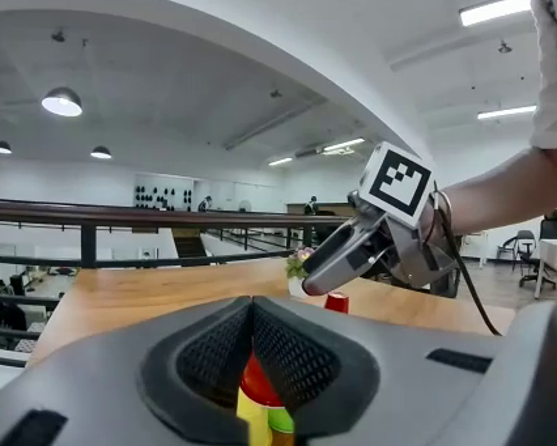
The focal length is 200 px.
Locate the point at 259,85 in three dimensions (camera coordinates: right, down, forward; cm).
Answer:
(-29.6, -257.5, 317.7)

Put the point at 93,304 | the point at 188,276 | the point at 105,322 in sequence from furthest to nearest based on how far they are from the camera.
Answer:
the point at 188,276 > the point at 93,304 > the point at 105,322

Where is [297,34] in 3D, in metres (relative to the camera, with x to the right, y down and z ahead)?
(0.203, -1.478, 1.174)

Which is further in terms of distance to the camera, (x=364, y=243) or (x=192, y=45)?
(x=192, y=45)

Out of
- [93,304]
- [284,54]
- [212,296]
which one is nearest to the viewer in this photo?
[93,304]

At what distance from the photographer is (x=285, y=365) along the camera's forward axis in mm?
86

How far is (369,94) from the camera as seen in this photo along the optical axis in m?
1.917

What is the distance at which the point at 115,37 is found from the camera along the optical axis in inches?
57.16

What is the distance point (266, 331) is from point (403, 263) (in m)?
0.174

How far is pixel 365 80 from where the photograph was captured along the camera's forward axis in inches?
75.18

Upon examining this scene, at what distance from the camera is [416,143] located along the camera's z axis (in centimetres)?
313.7

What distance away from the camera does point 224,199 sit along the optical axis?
567.5 centimetres

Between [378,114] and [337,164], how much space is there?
396.3cm

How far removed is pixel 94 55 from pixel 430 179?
13.617 ft

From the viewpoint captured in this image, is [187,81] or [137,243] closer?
[187,81]

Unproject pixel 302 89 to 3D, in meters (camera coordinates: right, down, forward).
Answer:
(0.532, -2.546, 3.318)

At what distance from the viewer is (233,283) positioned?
25.60 inches

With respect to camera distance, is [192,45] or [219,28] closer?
[219,28]

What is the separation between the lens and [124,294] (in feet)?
1.395

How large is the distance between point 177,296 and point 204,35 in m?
1.447

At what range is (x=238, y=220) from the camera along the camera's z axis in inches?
39.79

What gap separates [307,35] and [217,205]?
5001 millimetres

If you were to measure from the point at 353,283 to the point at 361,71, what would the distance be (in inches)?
93.66
